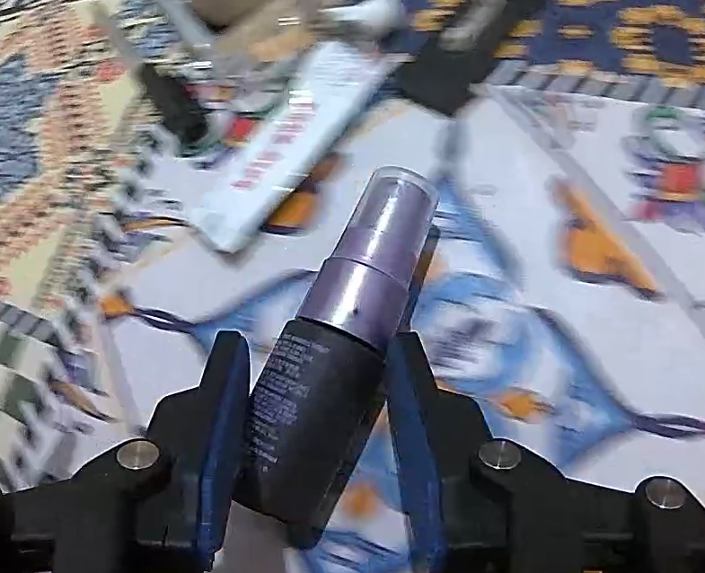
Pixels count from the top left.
Q1. Which is closer: the purple spray bottle at pixel column 335, row 339, the surface at column 190, row 431?
A1. surface at column 190, row 431

Q2. Which is closer: the surface at column 309, row 540, the surface at column 471, row 497?
A2. surface at column 471, row 497

Q3. Which is closer: the surface at column 646, row 251, the surface at column 372, row 110?
A3. surface at column 646, row 251

Q4. depth from camera for the surface at column 534, row 215
In cm, please. Just the number.
A4. 15

Q5. Let me know the depth of the surface at column 60, row 416. In cm, please. Just the number.
A5. 15

Q6. Now find how far the surface at column 190, row 431 is from the purple spray bottle at pixel column 335, row 339. In cm, please. Just the number.
A6. 4

